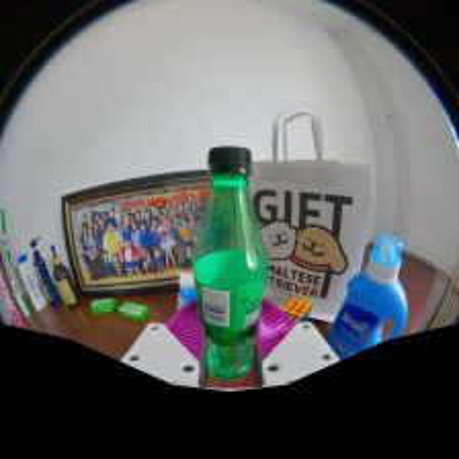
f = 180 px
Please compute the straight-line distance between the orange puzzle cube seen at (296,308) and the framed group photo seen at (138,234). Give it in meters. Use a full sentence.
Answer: The 3D distance between the orange puzzle cube seen at (296,308) and the framed group photo seen at (138,234) comes to 0.464 metres.
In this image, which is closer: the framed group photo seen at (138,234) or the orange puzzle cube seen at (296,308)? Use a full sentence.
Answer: Of the framed group photo seen at (138,234) and the orange puzzle cube seen at (296,308), the one in front from the camera's view is the orange puzzle cube.
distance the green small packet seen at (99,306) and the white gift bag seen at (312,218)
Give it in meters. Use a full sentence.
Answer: The distance of the green small packet seen at (99,306) from the white gift bag seen at (312,218) is about 0.595 metres.
